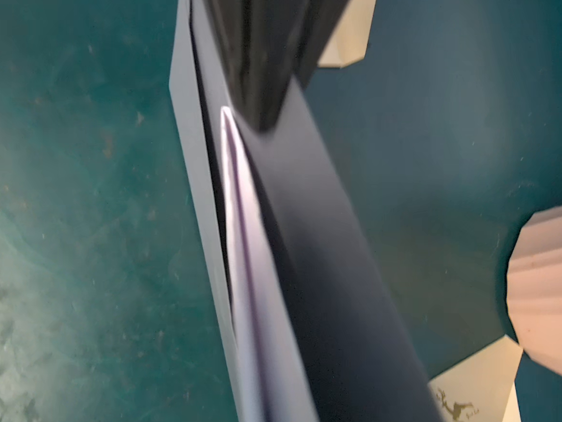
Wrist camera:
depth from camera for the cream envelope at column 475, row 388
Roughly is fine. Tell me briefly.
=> It's 12 inches away.
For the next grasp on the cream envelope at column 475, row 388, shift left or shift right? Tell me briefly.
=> Hmm, right.
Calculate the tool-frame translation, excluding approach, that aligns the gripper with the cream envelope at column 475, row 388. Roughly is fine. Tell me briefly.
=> Go 8 inches right and 7 inches down.
